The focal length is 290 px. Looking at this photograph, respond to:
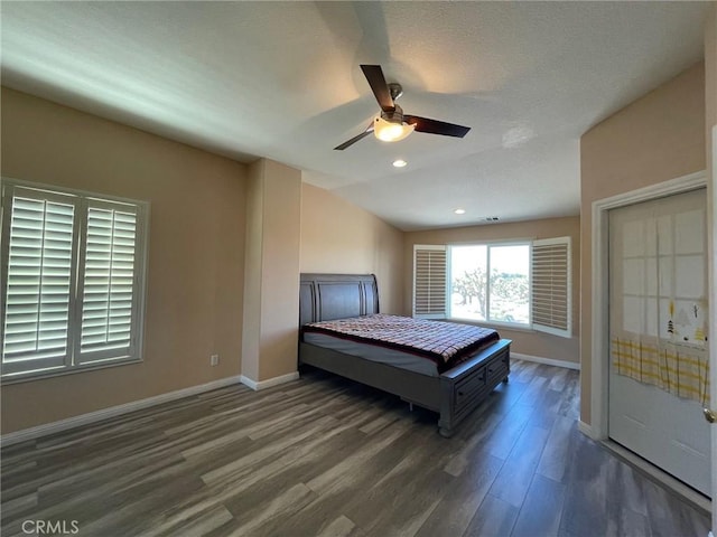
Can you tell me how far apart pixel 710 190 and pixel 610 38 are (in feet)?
3.44

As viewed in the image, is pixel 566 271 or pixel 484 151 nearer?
pixel 484 151

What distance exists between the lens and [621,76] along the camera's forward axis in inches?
78.0

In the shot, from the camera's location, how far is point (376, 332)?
11.9 feet

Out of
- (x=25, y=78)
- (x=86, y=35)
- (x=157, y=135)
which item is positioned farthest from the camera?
(x=157, y=135)

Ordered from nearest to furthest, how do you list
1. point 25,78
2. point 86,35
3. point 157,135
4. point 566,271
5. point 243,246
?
1. point 86,35
2. point 25,78
3. point 157,135
4. point 243,246
5. point 566,271

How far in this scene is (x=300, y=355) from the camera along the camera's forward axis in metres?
4.01

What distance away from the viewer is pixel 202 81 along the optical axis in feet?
7.11

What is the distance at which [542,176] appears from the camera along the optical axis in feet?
11.7

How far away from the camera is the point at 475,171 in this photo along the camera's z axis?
12.1 ft

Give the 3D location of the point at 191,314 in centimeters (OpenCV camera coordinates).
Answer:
(-194, 54, 333)

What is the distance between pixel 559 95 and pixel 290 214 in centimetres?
302

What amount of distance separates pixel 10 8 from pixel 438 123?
2.59 meters

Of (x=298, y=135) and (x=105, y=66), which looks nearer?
(x=105, y=66)

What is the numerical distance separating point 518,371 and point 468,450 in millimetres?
2514

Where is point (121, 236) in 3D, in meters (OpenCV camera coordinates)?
(-2.35, -0.32, 2.85)

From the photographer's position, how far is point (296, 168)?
387 centimetres

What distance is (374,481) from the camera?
2.02 metres

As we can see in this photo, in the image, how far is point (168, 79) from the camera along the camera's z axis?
85.4 inches

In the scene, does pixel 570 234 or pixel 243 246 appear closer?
pixel 243 246

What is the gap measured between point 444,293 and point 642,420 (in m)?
3.93

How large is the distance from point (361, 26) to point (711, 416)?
2.49 metres

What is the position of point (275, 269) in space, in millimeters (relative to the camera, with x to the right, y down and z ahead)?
(-1068, 7, 3676)
